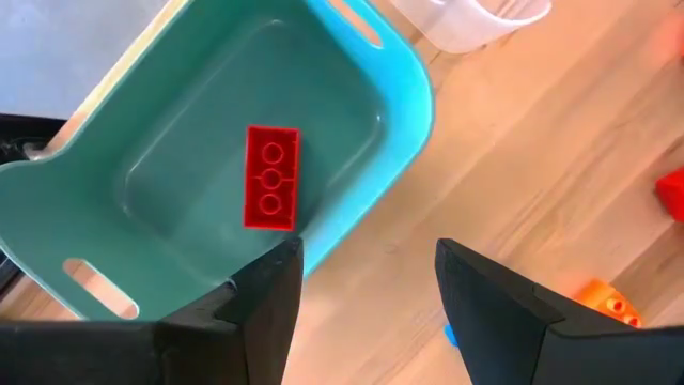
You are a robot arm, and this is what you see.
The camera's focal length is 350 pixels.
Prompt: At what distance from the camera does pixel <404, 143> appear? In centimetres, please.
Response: 18.8 centimetres.

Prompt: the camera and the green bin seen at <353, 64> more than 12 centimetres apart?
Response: Yes.

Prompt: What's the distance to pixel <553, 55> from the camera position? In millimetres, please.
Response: 234 millimetres.

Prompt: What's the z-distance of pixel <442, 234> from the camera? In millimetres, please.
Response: 246 millimetres.

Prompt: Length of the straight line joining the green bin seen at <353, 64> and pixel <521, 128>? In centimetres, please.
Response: 12.4 centimetres.

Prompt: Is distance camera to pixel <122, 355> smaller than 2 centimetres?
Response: No.

